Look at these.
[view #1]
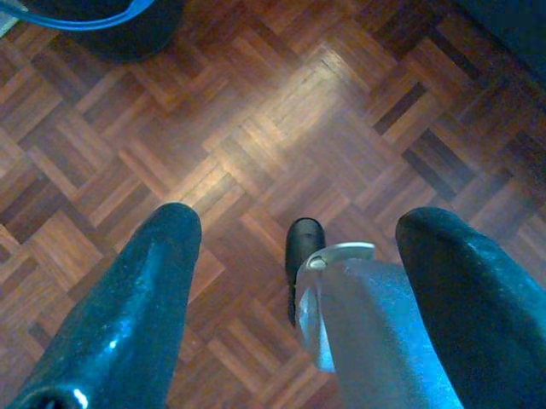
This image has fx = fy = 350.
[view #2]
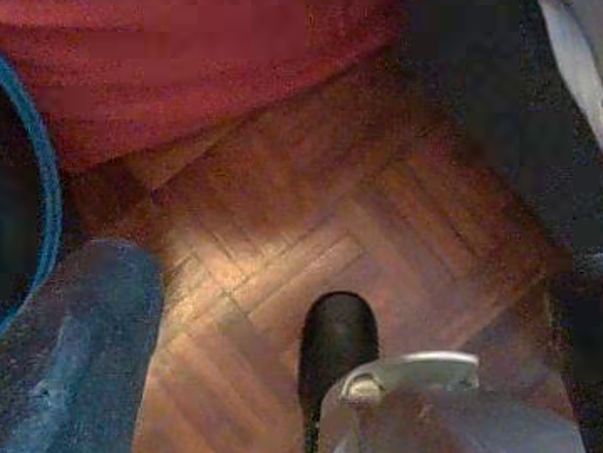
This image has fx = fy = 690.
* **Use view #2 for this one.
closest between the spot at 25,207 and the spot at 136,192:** the spot at 25,207
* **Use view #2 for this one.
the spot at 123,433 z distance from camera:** 8cm
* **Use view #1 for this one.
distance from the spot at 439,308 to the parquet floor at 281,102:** 60cm
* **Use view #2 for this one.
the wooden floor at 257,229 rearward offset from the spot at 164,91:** 9cm
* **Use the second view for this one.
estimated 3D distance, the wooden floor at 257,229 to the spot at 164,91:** 16cm
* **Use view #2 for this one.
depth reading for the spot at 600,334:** 9cm
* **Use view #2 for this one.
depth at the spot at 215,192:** 64cm
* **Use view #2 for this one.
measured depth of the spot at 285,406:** 61cm
